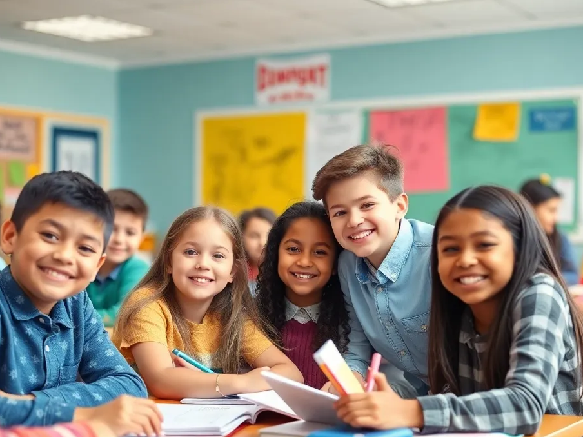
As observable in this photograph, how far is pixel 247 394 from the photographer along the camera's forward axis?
5.55 ft

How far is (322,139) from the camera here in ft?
20.4

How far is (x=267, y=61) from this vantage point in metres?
6.41

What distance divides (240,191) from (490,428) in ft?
17.2

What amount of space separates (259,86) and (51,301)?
5.03 m

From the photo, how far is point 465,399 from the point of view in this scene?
1.37m

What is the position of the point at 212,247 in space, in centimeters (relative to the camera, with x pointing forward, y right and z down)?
(207, -18, 7)

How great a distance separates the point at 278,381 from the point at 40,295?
1.44 feet

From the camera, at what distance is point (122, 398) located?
4.24ft

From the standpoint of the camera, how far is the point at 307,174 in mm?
6276

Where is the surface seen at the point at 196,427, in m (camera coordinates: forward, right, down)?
(1.37, -0.14, 0.32)

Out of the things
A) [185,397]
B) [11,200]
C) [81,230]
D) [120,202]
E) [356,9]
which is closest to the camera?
[81,230]

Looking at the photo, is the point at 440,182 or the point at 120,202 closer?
the point at 120,202

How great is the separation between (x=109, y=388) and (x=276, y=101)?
4950 millimetres

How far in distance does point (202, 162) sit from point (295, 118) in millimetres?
858

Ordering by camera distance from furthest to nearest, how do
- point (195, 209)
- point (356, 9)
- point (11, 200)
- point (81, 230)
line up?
1. point (11, 200)
2. point (356, 9)
3. point (195, 209)
4. point (81, 230)

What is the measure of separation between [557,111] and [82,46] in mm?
3247

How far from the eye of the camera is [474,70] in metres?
5.68

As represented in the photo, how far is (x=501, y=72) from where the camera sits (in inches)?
220

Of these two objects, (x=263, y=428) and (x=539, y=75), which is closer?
(x=263, y=428)

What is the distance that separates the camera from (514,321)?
151 cm

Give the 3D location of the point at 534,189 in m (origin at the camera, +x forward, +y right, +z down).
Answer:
(4.80, 1.28, -0.15)

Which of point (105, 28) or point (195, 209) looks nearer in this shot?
point (195, 209)
